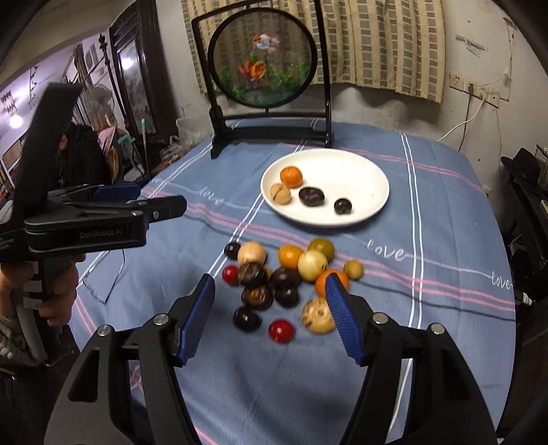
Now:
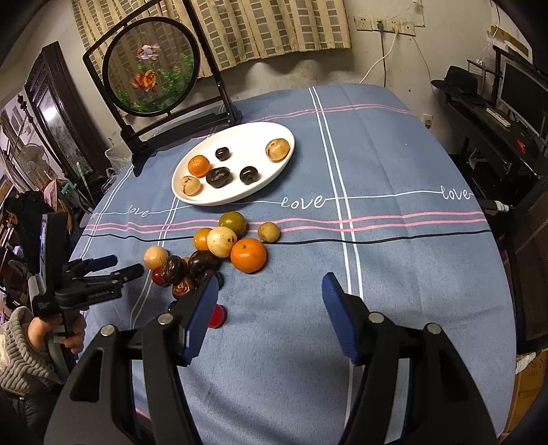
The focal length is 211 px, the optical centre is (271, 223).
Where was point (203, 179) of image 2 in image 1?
[294, 191]
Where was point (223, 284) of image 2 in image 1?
[297, 304]
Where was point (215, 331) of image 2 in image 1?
[279, 346]
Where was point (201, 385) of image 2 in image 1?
[249, 394]
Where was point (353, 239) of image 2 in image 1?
[420, 298]
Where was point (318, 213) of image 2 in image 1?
[397, 265]
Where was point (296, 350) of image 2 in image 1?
[351, 380]
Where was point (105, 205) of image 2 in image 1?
[172, 175]
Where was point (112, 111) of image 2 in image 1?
[208, 86]
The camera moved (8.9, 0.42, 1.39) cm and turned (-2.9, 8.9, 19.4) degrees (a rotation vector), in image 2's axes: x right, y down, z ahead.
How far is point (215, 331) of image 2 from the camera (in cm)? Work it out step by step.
In image 1: (279, 346)
Lens distortion: too large to triangulate
Estimated depth ≈ 22.2 cm
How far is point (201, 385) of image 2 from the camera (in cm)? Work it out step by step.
In image 1: (249, 394)
Lens distortion: too large to triangulate
Estimated depth ≈ 17.8 cm
